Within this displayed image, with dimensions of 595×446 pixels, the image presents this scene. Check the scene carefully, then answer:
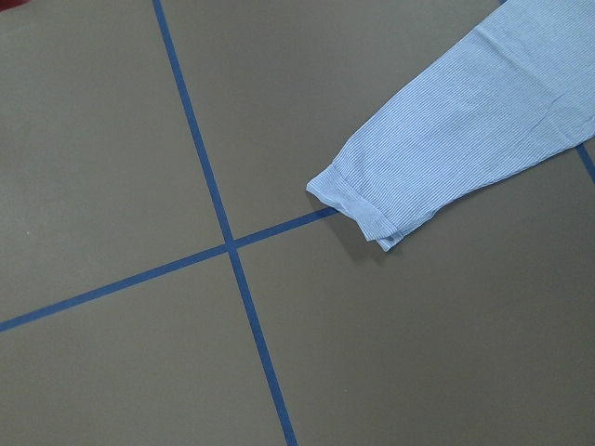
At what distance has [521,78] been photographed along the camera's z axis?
496 mm

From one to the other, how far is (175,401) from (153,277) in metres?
0.13

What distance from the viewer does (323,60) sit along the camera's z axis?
51.9cm

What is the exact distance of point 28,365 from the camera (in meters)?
0.47

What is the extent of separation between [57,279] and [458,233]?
44.6 centimetres

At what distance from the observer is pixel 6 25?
1.834 ft

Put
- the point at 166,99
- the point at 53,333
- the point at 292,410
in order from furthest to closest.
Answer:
the point at 166,99, the point at 53,333, the point at 292,410

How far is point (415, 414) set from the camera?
16.93 inches

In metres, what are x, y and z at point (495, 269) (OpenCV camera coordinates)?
(0.208, 0.047, 0.454)

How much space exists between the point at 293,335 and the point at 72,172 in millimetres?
321

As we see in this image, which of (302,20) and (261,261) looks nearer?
(261,261)

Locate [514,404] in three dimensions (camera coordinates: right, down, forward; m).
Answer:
(0.214, 0.177, 0.426)

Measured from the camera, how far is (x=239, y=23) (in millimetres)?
537

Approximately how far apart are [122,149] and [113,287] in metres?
0.16

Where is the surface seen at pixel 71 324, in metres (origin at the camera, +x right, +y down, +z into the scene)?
(-0.247, 0.108, 0.471)

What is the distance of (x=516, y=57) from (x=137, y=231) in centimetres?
48.1

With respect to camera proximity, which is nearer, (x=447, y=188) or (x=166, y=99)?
(x=447, y=188)

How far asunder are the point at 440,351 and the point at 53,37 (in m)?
0.60

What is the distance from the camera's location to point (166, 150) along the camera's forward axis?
1.665ft

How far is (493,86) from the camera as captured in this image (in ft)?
1.63

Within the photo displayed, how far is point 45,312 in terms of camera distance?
0.47 m

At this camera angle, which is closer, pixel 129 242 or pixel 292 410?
pixel 292 410

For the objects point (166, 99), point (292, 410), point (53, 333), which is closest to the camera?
point (292, 410)
